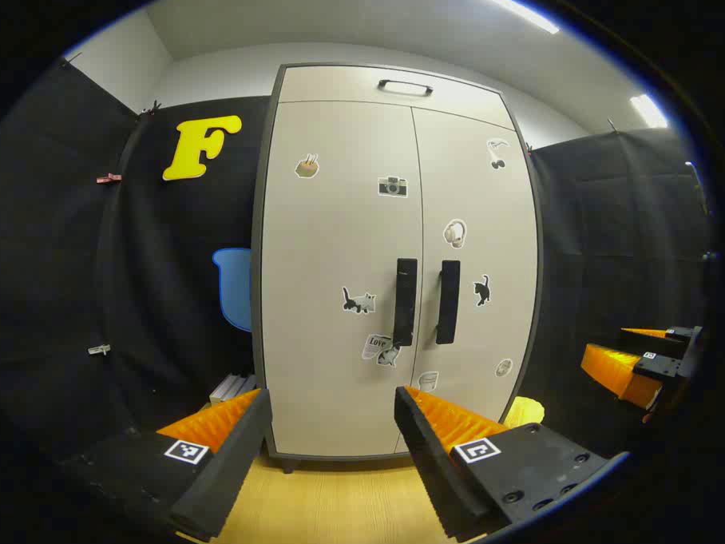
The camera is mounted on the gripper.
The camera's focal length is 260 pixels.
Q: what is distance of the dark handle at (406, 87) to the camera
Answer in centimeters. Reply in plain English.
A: The depth of the dark handle at (406, 87) is 39.7 centimeters.
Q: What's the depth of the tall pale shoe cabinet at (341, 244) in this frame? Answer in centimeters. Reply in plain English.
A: Along the camera's viewing axis, the tall pale shoe cabinet at (341, 244) is 39.2 centimeters out.
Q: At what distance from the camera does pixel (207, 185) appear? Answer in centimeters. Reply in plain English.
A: Along the camera's viewing axis, pixel (207, 185) is 70.4 centimeters out.
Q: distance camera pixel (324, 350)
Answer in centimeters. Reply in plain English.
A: The camera is separated from pixel (324, 350) by 39.8 centimeters.
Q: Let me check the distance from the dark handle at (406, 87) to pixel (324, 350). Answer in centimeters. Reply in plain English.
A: distance from the dark handle at (406, 87) to pixel (324, 350) is roughly 60.5 centimeters
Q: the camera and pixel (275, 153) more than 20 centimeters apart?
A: Yes.
